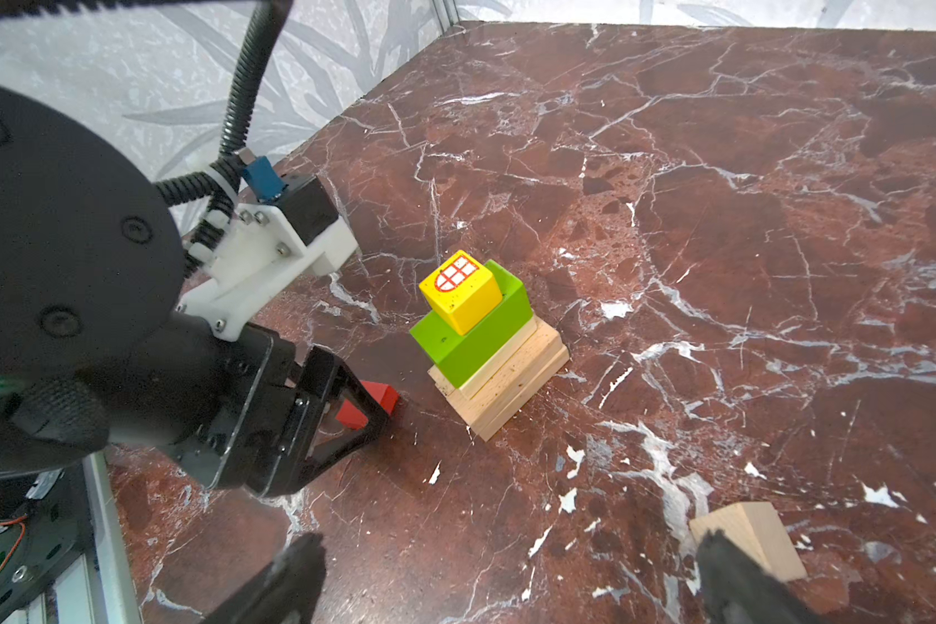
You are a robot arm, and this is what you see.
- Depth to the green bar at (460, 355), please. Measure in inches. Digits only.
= 8
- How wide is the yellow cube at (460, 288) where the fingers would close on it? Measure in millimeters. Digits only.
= 32
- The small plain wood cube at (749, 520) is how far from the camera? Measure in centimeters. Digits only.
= 16
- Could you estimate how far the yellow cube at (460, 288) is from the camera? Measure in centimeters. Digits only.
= 18
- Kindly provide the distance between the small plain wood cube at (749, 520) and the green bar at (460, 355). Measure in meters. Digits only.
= 0.15
